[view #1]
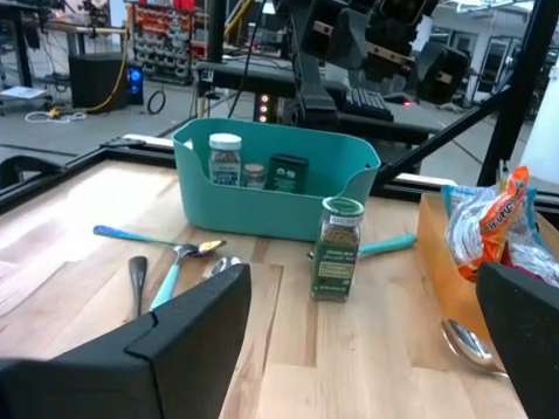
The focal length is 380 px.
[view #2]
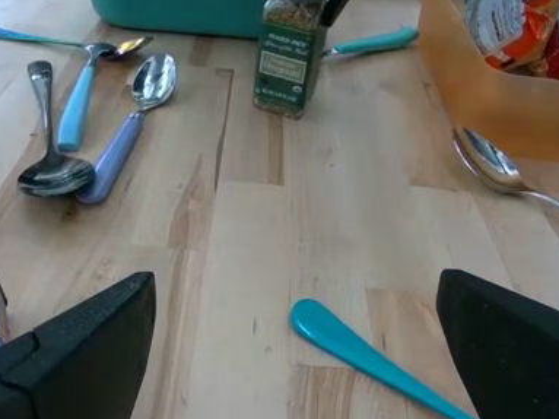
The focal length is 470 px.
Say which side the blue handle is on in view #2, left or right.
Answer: left
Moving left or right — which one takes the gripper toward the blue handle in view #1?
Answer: right
